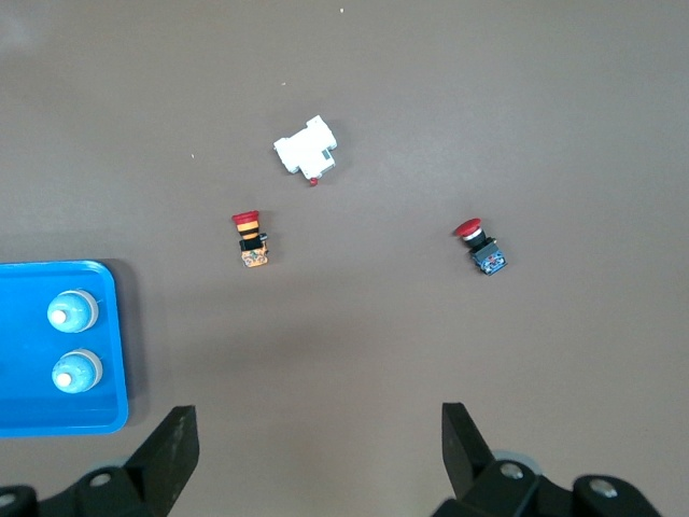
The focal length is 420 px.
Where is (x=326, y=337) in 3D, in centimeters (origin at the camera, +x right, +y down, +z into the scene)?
(-3.0, 11.7, 62.8)

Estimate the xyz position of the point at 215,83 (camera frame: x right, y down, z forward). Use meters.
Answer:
(-0.186, -0.251, 0.589)

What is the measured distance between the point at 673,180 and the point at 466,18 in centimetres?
37.2

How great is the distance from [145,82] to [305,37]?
237 mm

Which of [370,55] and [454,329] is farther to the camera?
[454,329]

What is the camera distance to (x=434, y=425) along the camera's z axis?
64.0 centimetres

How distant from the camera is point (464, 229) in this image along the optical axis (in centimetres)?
57.8

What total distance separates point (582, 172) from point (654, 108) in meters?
0.128

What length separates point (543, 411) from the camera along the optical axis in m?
0.633

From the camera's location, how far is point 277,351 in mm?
633

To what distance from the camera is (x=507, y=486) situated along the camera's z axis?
0.098 m

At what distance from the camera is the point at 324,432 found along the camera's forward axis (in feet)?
2.119

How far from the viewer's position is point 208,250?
61.7 centimetres

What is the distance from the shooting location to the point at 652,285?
1.990 ft

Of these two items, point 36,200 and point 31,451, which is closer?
point 36,200

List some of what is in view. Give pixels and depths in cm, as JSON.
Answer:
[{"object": "white breaker", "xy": [304, 149], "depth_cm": 56.5}, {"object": "blue-bodied red button", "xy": [481, 246], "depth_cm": 58.2}, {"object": "orange-bodied push button", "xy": [250, 238], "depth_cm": 58.7}]

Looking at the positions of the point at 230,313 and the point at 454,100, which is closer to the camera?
the point at 454,100

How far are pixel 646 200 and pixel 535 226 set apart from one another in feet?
0.530
